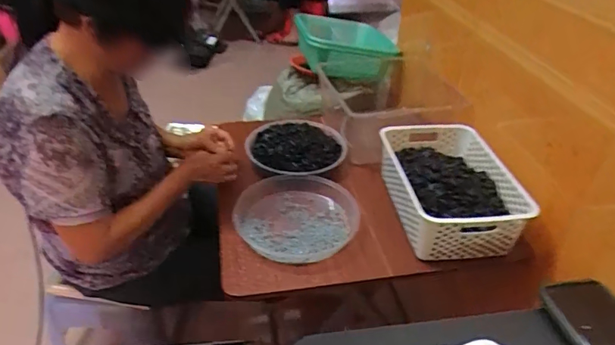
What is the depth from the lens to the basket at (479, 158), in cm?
89.0
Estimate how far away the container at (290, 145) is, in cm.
104.8
